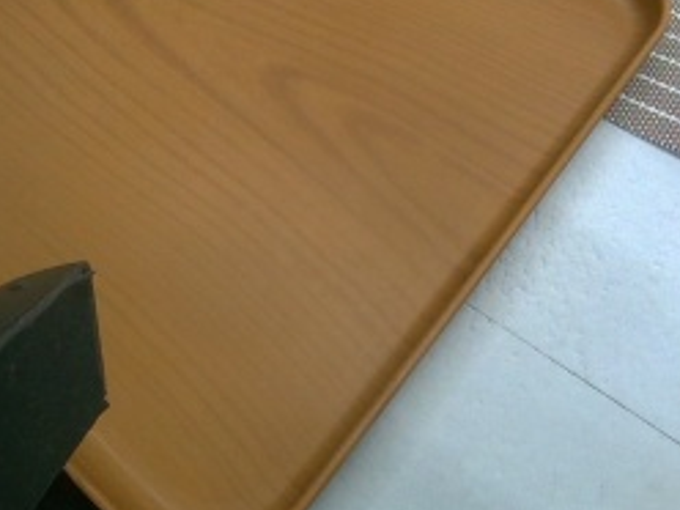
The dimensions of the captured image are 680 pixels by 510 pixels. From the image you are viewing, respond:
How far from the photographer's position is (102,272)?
0.645ft

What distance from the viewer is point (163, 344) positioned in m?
0.18

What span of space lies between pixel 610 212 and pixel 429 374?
0.08m

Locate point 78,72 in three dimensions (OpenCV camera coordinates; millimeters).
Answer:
(-105, -73, 237)

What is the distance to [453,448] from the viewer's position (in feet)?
0.55

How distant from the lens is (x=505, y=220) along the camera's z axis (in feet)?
0.64

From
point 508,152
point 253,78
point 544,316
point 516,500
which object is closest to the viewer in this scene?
point 516,500

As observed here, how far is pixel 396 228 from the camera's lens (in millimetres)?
196

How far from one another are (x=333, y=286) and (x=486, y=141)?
0.08 meters

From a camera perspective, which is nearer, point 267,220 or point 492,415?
point 492,415

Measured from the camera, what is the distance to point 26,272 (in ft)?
0.65

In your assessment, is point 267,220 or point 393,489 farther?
point 267,220

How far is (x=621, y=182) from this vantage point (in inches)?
7.99

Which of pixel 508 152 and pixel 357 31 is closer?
pixel 508 152

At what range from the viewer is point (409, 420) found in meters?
0.17

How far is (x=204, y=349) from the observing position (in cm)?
18.2

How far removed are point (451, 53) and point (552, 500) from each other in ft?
0.52

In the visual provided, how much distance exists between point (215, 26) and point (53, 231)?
0.10m

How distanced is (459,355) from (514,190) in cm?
6.0

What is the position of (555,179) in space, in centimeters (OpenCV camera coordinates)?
(7.0, -2.4, 19.2)

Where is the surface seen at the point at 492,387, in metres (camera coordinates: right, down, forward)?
(0.045, 0.039, 0.175)

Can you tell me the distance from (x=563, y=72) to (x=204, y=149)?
0.14 m

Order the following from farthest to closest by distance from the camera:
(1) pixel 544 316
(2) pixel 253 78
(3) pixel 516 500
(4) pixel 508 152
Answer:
(2) pixel 253 78, (4) pixel 508 152, (1) pixel 544 316, (3) pixel 516 500
